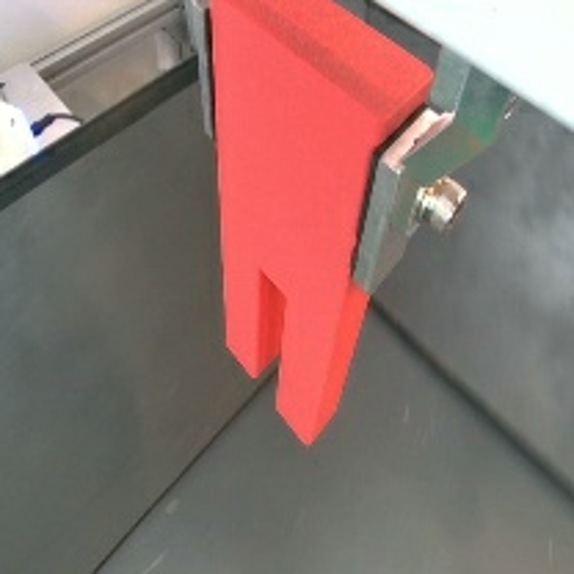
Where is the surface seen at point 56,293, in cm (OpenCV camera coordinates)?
(-16.9, 0.4, 30.9)

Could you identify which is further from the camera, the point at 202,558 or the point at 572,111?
the point at 202,558

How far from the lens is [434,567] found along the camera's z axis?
35.1 centimetres

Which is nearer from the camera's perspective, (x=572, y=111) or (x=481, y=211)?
(x=572, y=111)

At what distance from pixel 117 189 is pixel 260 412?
0.641 ft

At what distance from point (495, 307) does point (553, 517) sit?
13.8 cm

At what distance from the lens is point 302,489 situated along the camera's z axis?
37.4 centimetres

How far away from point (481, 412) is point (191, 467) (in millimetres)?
268

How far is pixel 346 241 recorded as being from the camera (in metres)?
0.135

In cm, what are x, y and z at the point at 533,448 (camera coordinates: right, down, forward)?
(21.5, 10.5, 38.6)

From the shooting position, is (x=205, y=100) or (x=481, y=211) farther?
(x=481, y=211)

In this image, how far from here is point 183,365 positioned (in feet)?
1.199

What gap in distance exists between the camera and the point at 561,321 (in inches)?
14.91

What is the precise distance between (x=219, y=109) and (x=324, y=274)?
0.056m

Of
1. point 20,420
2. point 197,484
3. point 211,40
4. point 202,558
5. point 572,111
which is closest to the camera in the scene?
point 572,111

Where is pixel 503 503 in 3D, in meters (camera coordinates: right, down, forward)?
(0.183, 0.138, 0.376)

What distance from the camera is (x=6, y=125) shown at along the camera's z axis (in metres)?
0.437

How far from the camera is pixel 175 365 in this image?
361 millimetres

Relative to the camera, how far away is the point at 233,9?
121 mm

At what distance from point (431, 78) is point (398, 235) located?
3.2cm

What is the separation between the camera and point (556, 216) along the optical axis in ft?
1.254

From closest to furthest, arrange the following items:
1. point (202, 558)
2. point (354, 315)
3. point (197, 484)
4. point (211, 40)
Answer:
point (211, 40)
point (354, 315)
point (202, 558)
point (197, 484)

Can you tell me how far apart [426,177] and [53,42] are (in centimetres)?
86.8
